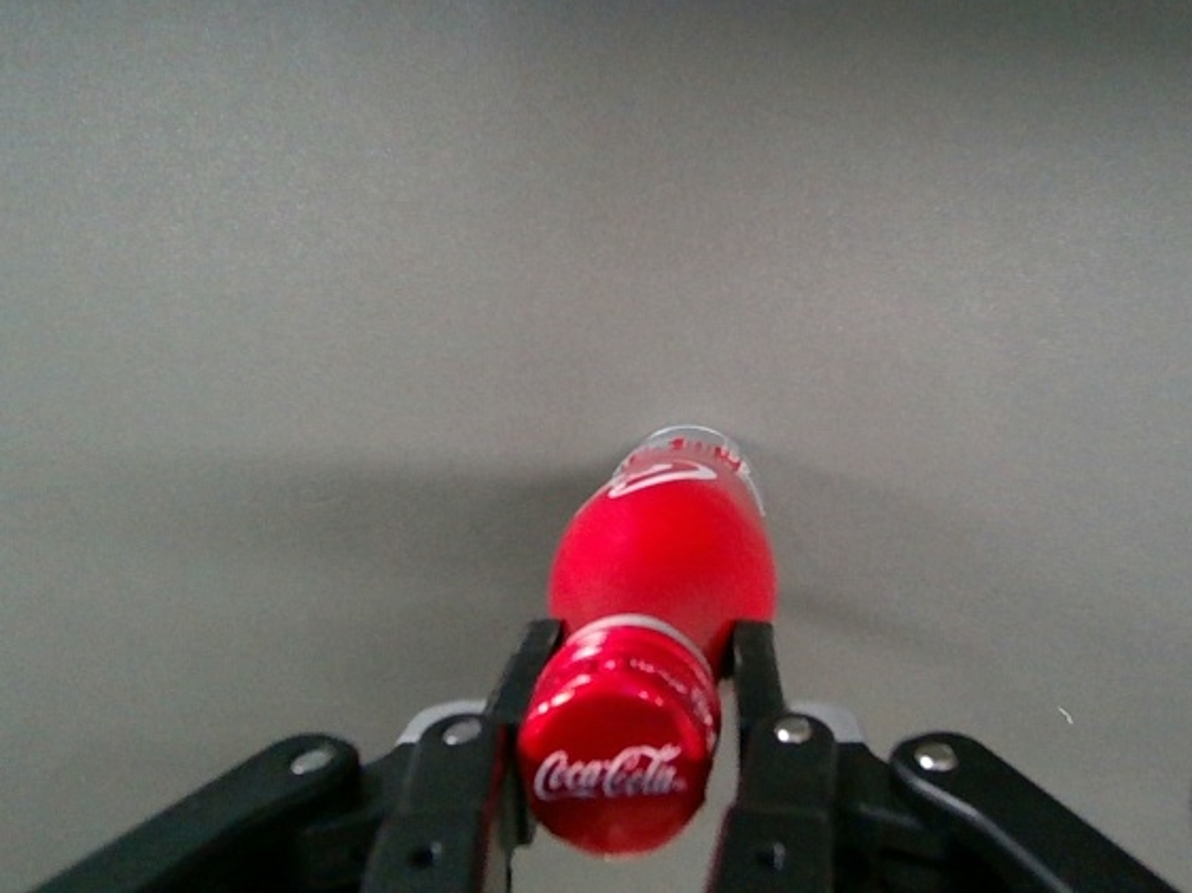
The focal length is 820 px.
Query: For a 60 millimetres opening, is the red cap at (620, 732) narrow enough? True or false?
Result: True
